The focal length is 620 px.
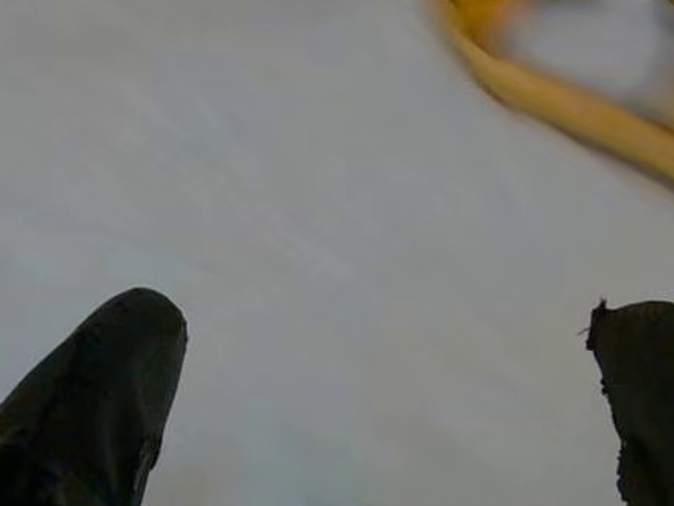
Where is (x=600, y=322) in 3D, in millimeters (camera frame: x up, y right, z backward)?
(-12, 44, -102)

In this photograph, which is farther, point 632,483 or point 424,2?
point 424,2

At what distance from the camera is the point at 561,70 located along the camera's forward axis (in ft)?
1.024

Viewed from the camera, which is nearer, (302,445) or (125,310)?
(125,310)

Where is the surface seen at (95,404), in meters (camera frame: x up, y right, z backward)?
(-0.018, -0.028, -0.070)

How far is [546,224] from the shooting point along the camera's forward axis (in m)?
0.277

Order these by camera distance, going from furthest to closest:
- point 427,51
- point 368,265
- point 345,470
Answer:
1. point 427,51
2. point 368,265
3. point 345,470

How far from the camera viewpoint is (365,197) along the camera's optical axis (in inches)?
11.69

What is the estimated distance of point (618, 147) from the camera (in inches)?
11.40

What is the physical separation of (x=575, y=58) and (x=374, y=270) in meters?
0.154

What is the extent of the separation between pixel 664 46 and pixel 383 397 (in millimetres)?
211

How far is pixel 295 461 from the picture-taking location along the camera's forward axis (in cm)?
21.9

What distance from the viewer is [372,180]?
0.304 meters

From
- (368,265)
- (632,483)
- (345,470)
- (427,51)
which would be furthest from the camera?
(427,51)

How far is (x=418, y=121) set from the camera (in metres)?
0.331

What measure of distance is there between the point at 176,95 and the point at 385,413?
0.765 ft

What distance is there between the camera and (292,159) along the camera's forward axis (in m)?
0.319

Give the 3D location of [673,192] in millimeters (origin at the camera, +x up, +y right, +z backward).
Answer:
(28, 155, -281)

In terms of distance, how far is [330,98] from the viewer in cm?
35.1

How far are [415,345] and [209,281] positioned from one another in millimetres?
95

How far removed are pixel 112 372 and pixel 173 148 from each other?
0.271 metres

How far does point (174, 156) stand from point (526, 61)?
19.4 cm

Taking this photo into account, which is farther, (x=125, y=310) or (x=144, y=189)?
(x=144, y=189)
